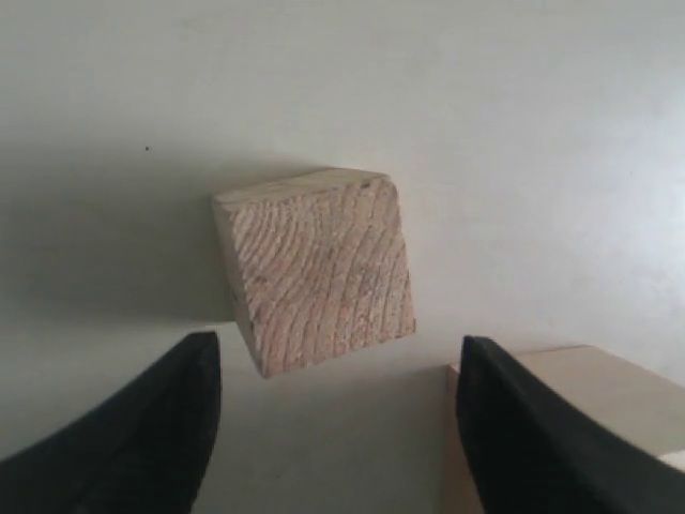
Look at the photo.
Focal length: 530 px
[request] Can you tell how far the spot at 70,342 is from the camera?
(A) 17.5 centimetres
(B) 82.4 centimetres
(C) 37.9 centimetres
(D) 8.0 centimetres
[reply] A
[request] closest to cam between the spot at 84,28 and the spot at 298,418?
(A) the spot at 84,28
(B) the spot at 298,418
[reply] A
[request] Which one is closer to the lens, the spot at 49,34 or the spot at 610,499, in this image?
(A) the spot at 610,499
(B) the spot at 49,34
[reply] A
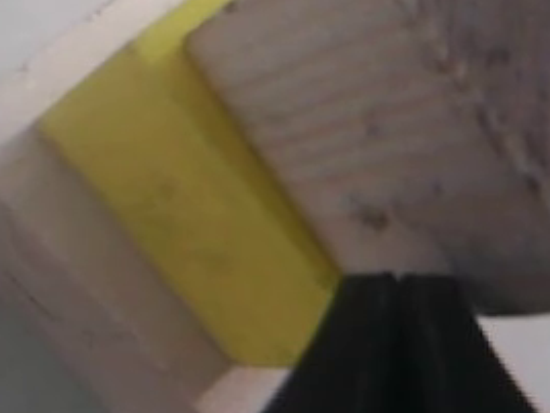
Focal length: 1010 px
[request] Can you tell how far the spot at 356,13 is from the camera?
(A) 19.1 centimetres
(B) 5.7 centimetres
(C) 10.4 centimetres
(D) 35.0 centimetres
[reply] C
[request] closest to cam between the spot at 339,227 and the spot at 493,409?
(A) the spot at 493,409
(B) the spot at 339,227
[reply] A
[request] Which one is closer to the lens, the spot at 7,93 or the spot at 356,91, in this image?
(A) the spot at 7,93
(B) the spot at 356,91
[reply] B
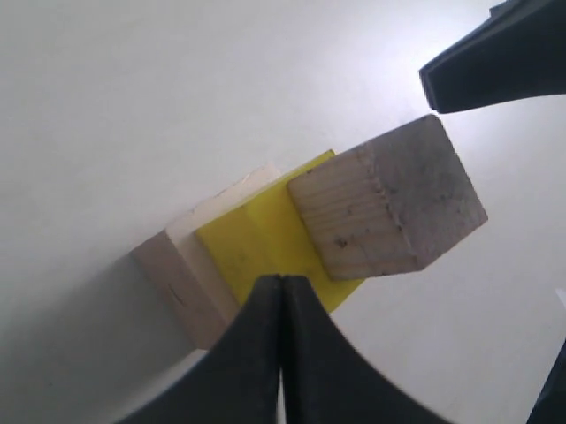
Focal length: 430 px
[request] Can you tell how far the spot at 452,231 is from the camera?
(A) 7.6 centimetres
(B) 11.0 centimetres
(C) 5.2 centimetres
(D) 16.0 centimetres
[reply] D
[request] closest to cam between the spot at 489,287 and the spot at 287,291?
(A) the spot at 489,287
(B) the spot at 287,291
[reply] B
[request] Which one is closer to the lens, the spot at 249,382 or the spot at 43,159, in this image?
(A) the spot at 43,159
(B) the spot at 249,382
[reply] B
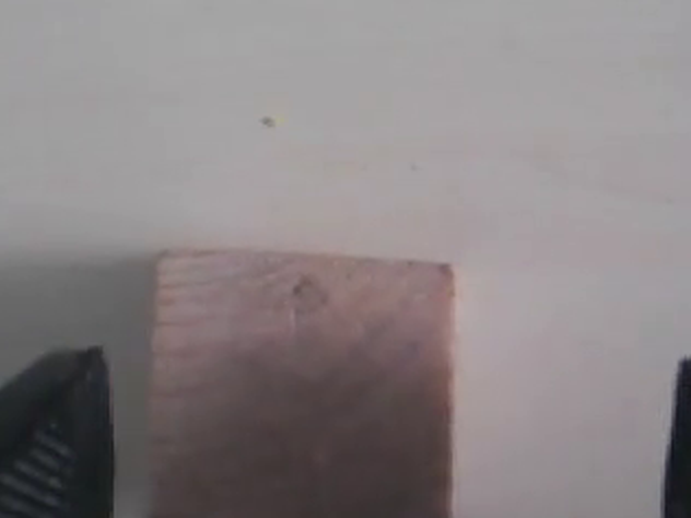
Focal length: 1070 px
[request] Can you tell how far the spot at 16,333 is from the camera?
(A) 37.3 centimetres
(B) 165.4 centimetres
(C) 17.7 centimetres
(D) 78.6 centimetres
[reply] C
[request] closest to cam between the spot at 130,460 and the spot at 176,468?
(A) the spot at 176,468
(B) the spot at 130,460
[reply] A
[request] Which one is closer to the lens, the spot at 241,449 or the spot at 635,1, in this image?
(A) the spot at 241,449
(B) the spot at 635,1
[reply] A
